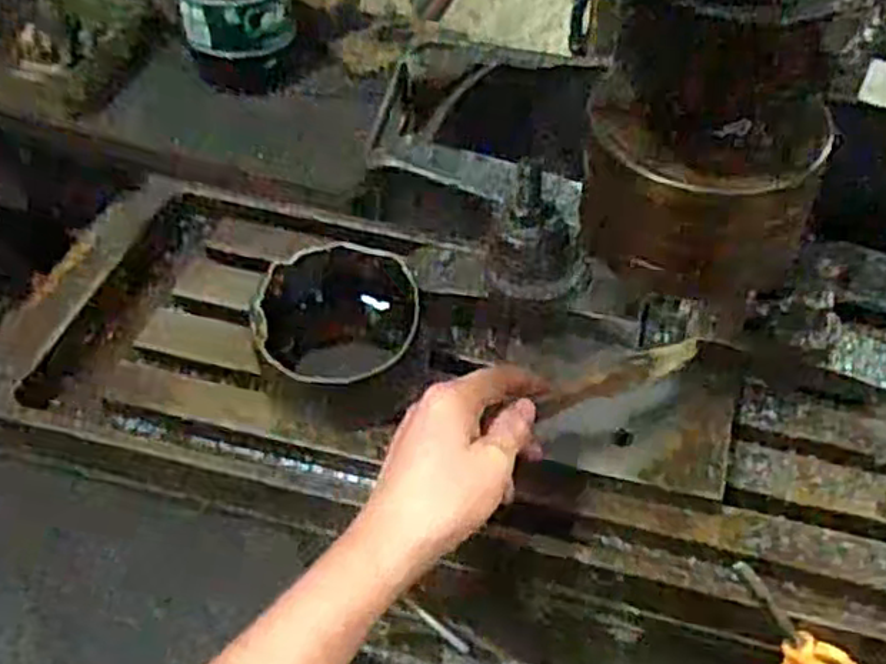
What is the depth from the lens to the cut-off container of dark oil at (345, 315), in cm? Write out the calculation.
Edge pixels: (250, 316), (419, 316)
Real size across the view ≈ 11.1 cm
Size in pixels = 419 - 250 = 169 px
Focal length ≈ 900 px
Depth = focal length * real size / size in pixels = 900 * 11.1 / 169 = 59.1 cm
